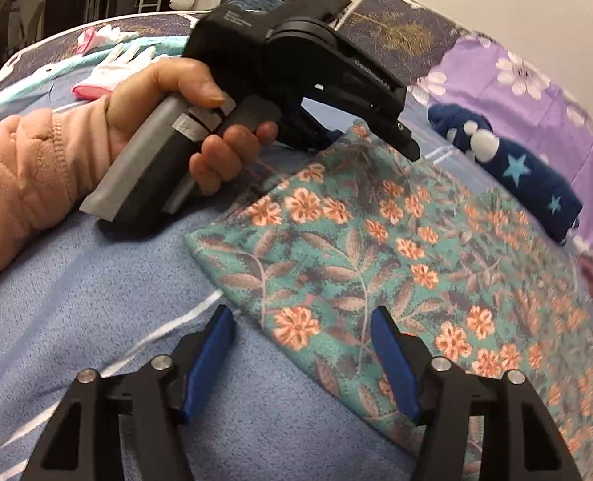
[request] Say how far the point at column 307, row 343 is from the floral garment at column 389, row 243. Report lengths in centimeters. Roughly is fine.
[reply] 8 cm
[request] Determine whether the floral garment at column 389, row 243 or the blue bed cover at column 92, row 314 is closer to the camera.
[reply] the blue bed cover
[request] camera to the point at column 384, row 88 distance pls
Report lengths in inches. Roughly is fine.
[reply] 5 in
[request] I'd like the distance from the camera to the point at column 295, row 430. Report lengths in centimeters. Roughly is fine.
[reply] 9 cm
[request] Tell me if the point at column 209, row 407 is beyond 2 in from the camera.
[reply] yes
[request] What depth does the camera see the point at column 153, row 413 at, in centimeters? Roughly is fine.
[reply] 5 cm
